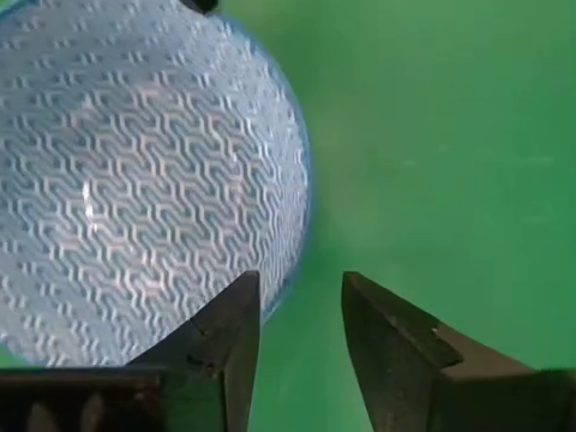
Prompt: What distance separates the point at (x=303, y=64) from the camera? (in inches) No need to be exact. Tell me briefly.
Response: Around 7 in.

Prompt: i need the depth for the point at (x=411, y=397)
(in inches) No need to be exact. Tell me briefly.
Response: Maybe 3 in.

Prompt: dist the point at (x=108, y=112) to the point at (x=180, y=210)? (in inches) No need to be exact. Tell me briefly.
Response: 2 in or so.

Prompt: Depth estimate for the point at (x=34, y=85), please. (in inches) No need to be exact. Tell me briefly.
Response: Close to 6 in.

Prompt: Depth to the point at (x=180, y=210), please. (in inches) No need to be exact. Tell me briefly.
Response: Roughly 6 in.

